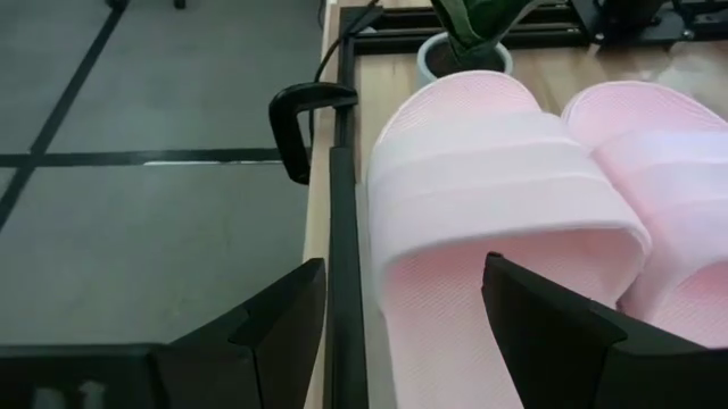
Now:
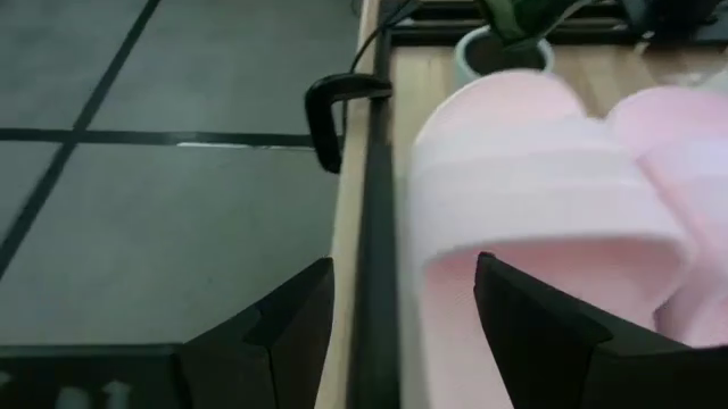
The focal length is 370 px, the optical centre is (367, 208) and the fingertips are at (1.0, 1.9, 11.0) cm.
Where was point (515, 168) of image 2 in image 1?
[474, 166]
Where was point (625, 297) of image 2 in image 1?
[588, 288]
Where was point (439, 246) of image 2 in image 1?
[399, 248]
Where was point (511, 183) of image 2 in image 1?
[470, 180]
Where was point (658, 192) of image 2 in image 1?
[612, 184]
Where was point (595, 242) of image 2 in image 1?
[555, 236]
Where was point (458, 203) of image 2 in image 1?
[418, 204]
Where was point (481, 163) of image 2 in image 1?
[439, 162]
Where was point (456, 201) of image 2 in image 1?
[415, 202]
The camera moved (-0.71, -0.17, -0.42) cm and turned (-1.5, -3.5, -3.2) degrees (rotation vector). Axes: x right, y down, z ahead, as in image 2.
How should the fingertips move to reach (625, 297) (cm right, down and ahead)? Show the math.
Same point in image 1: (588, 288)
Lens distortion: small, but the shift is too small to rely on once the turn is undone
Depth ≈ 12.9 cm
Right of the camera = (x − centre x) × depth ÷ focal length = (625 − 367) × 12.9 ÷ 370 = 9.0 cm
Down from the camera = (y − centre y) × depth ÷ focal length = (297 − 208) × 12.9 ÷ 370 = 3.1 cm
From the fingertips = (right, down, depth) − fingertips = (9.0, 3.1, 12.9) − (1.0, 1.9, 11.0) = (8.0, 1.2, 1.9) cm
Between the fingers? no
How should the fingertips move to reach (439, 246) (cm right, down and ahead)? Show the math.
Same point in image 1: (399, 248)
Lens distortion: small
Corrected for the turn = (399, 248) rotated by (1.5, 3.5, 3.2) degrees = (420, 241)
Disparity in x = 420 − 439 = -19 px
Pixels from centre = 420 − 367 = 53 px
Depth = (focal length × move right − pixels from centre × move ahead) ÷ disparity = (370 × (-0.71) − 53 × (-0.42)) ÷ (-19) = (-262.7 − (-22.26)) ÷ (-19) = -240.44 ÷ (-19) = 12.7 cm
Right of the camera = (x − centre x) × depth ÷ focal length = (439 − 367) × 12.7 ÷ 370 = 2.5 cm
Down from the camera = (y − centre y) × depth ÷ focal length = (246 − 208) × 12.7 ÷ 370 = 1.3 cm
From the fingertips = (right, down, depth) − fingertips = (2.5, 1.3, 12.7) − (1.0, 1.9, 11.0) = (1.5, -0.6, 1.7) cm
Between the fingers? no
